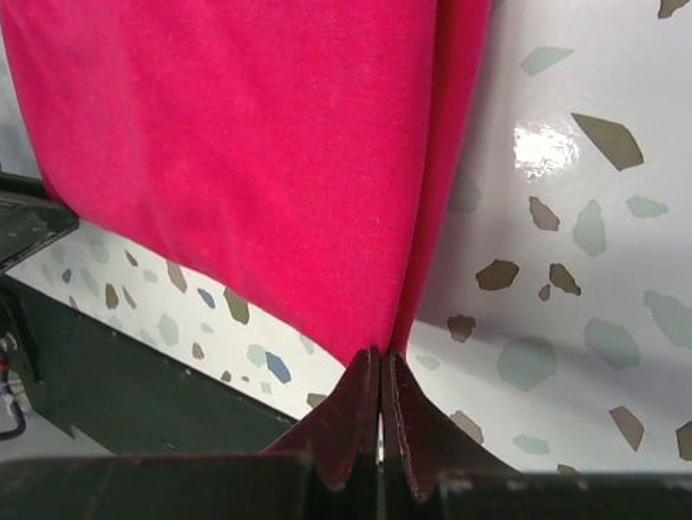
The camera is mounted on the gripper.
Compared with the spot at pixel (265, 155), is the spot at pixel (595, 438) farther from the camera?
[A] Yes
[B] No

[B] No

Which is farther from the spot the photo was taken from, the spot at pixel (71, 151) or the spot at pixel (522, 102)?
[A] the spot at pixel (71, 151)
[B] the spot at pixel (522, 102)

[A] the spot at pixel (71, 151)

How far is the spot at pixel (558, 431) from me, looking through this camera?
[A] 6.2 in
[B] 3.3 in
[C] 1.8 in

[A] 6.2 in

What is the direct line distance between the spot at pixel (265, 155) and the spot at pixel (636, 72)?
[A] 8.7 in
[B] 4.3 in

[B] 4.3 in

Let me know the depth of the spot at pixel (403, 159).
[A] 3.7 in
[B] 5.6 in
[C] 2.5 in

[B] 5.6 in

